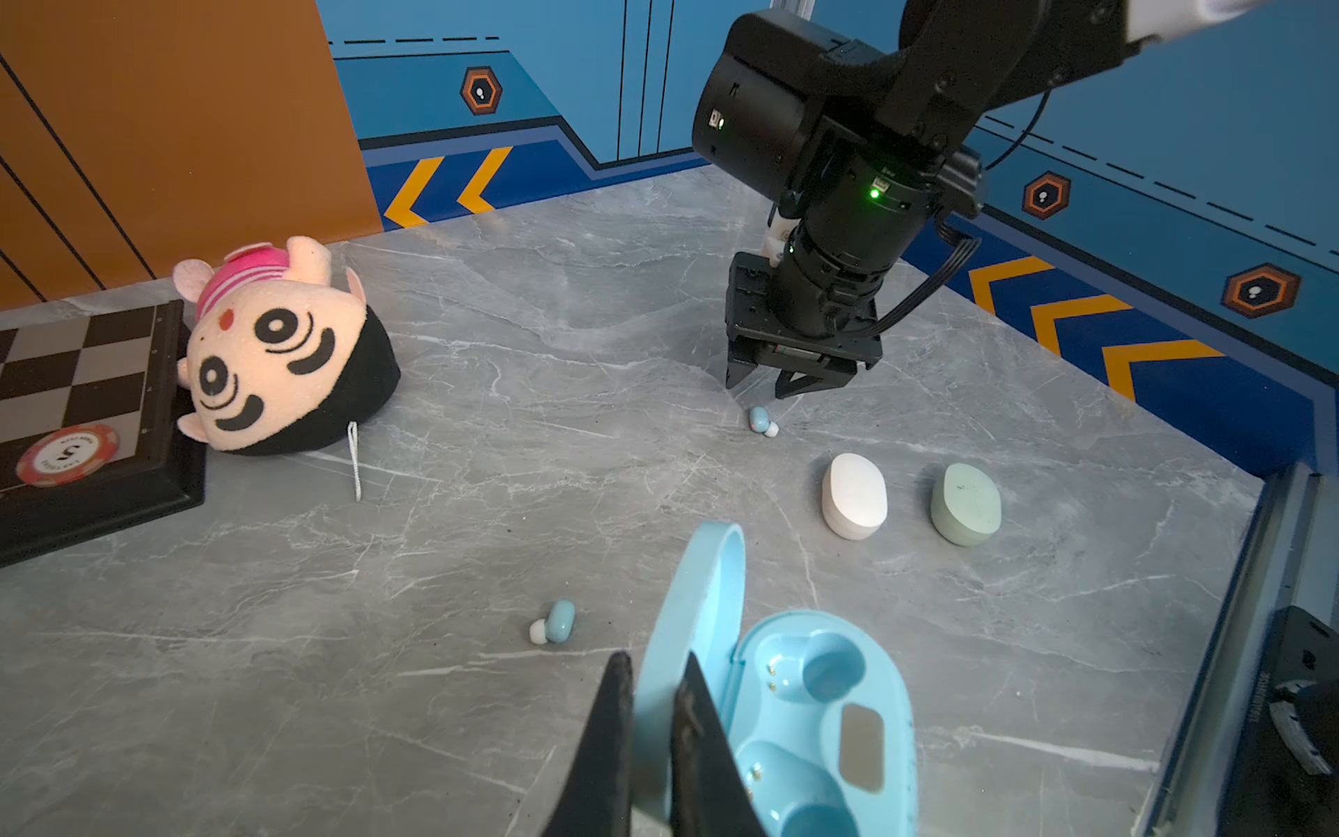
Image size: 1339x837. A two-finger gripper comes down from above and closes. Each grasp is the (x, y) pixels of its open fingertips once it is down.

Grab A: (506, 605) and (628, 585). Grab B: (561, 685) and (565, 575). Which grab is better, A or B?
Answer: B

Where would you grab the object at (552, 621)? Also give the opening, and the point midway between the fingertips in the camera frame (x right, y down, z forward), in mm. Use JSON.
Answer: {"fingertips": [[509, 635], [593, 617]], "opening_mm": 47, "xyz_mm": [-58, 117, 270]}

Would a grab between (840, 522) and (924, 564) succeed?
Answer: No

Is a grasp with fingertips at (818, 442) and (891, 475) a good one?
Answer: No

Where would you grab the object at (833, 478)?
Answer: [[806, 488], [888, 522]]

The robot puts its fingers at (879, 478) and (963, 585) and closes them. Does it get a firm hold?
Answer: No

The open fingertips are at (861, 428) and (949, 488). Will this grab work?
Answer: No

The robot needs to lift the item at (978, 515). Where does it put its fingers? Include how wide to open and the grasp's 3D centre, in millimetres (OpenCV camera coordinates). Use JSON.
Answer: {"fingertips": [[914, 492], [999, 531]], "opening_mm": 62, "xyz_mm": [230, 72, 355]}

